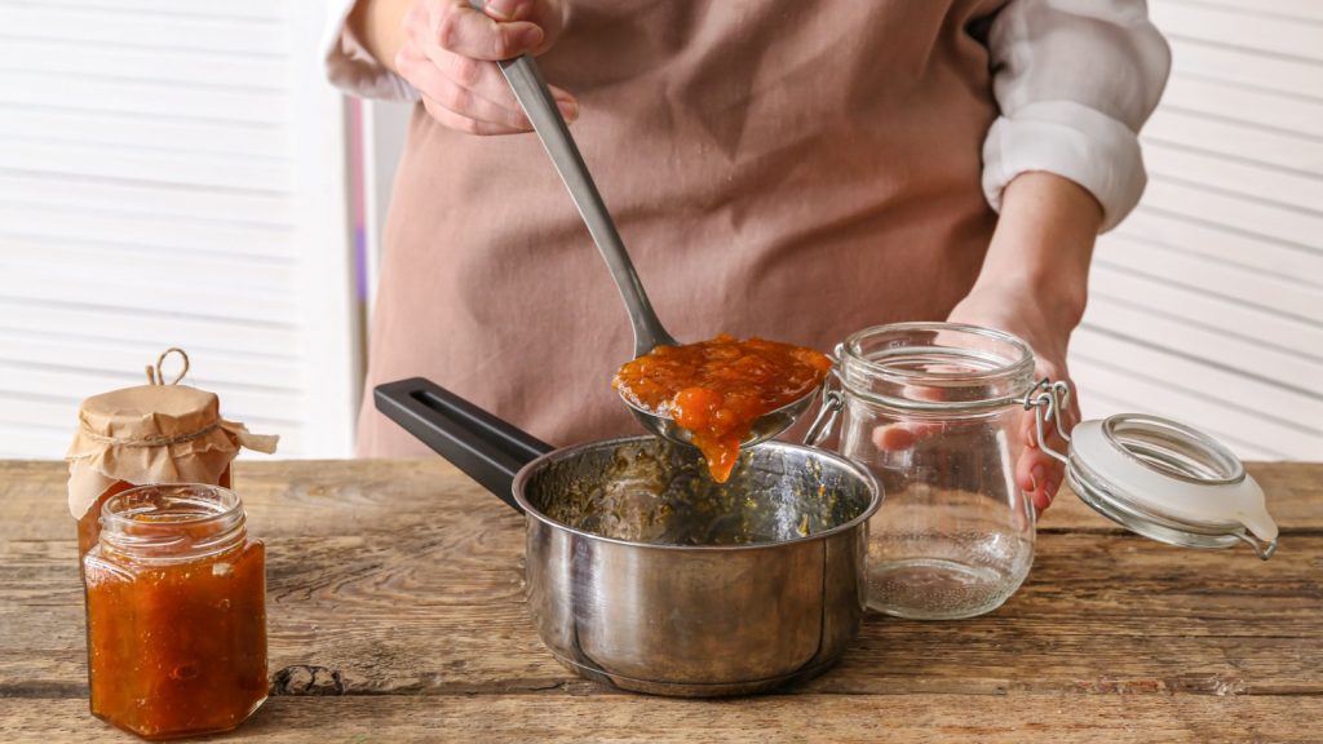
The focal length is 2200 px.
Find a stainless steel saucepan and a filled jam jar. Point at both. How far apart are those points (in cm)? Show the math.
Stainless steel saucepan: at (669, 549), depth: about 90.3 cm
Filled jam jar: at (176, 614), depth: about 90.6 cm
Gap in the image plane: about 20.5 cm
Depth gap = 90.6 - 90.3 = 0.3 cm
Distance = sqrt(gap in the image plane^2 + depth gap^2) = sqrt(20.5^2 + 0.3^2) = 20.5 cm
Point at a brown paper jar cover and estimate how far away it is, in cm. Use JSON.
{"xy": [153, 439], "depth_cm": 101.2}
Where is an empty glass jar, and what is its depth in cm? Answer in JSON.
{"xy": [939, 464], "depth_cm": 103.6}
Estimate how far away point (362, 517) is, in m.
1.14
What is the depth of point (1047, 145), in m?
1.25
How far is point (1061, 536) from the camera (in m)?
1.13
